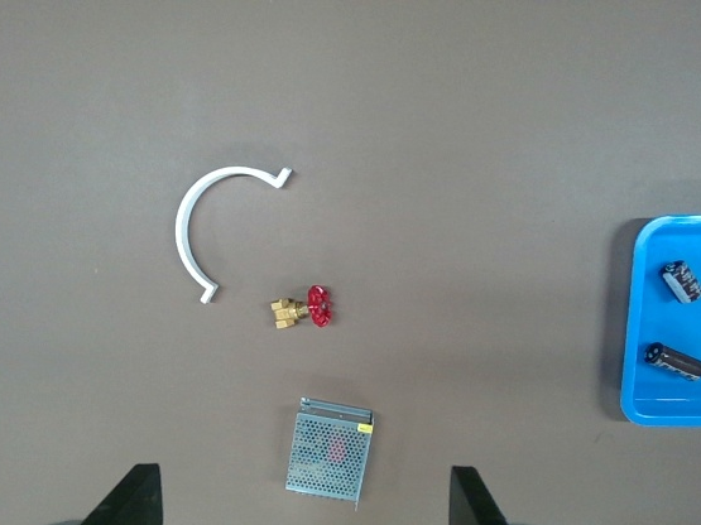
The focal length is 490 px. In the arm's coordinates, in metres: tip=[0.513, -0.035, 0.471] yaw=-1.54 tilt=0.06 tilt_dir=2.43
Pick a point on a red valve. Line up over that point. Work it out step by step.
Red valve: at (320, 303)
Going straight down, the gripper lands at: (343, 307)
Offset right in the picture ≈ -0.027 m
Offset up in the picture ≈ 0.011 m
Picture right, in the arm's axes = (cos(yaw), sin(yaw)) = (cos(-1.54), sin(-1.54)) = (0.031, -1.000)
Picture up, in the arm's axes = (-sin(yaw), cos(yaw)) = (1.000, 0.031)
Move = offset right × picture right + offset up × picture up = -0.027 × (0.031, -1.000) + 0.011 × (1.000, 0.031) = (0.010, 0.027) m
New position = tip + move = (0.513, -0.035) + (0.010, 0.027) = (0.523, -0.008) m
Distance to move = √(0.010² + 0.027²) = 0.029 m
Already lined up (within 0.02 m)? 0.029 ≥ 0.02, so no
